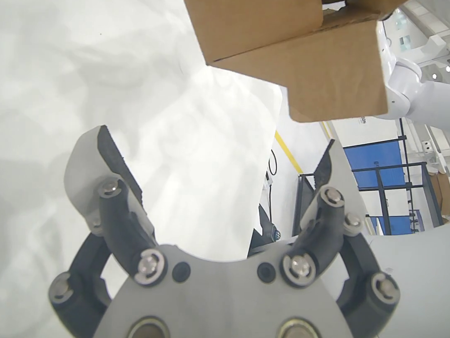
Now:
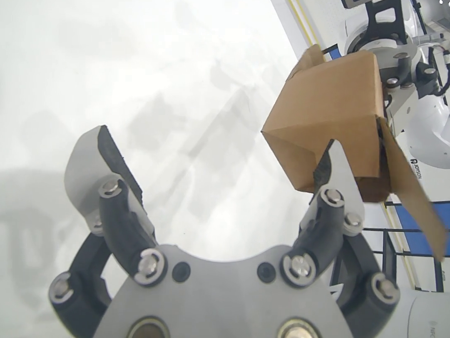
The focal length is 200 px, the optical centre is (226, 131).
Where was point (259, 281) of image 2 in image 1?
on the gripper
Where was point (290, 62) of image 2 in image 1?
hidden
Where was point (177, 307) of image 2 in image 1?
on the gripper
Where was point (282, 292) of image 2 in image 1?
on the gripper
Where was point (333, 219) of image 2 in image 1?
on the gripper
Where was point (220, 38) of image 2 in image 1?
out of view
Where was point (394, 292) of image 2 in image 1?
on the gripper
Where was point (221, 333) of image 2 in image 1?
on the gripper
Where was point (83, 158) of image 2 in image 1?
on the gripper
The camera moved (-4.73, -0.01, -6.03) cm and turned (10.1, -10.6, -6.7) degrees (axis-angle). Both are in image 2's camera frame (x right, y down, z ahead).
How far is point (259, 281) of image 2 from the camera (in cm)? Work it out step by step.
In image 1: it moves with the camera, so can't triangulate
Estimated depth ≈ 5.4 cm
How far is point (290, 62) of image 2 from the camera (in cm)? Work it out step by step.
In image 1: hidden, so can't triangulate
Estimated depth ≈ 57.0 cm
